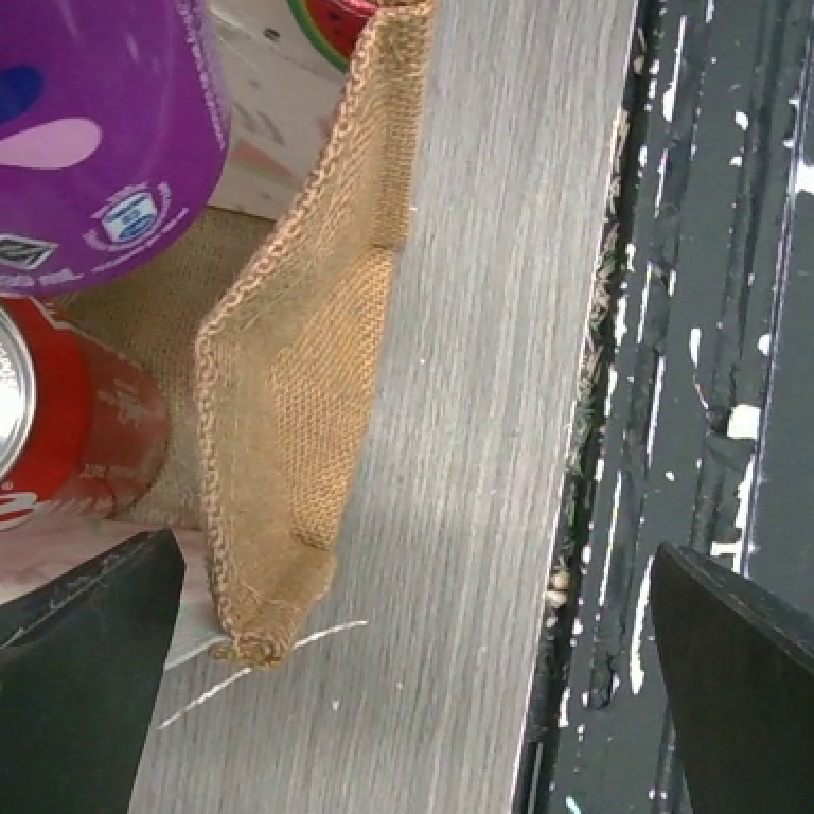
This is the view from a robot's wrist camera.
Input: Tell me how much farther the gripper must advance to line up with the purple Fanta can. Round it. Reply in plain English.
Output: Roughly 1 cm ahead of the tips.
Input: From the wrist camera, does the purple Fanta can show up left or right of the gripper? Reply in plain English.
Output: For the purple Fanta can, it's left.
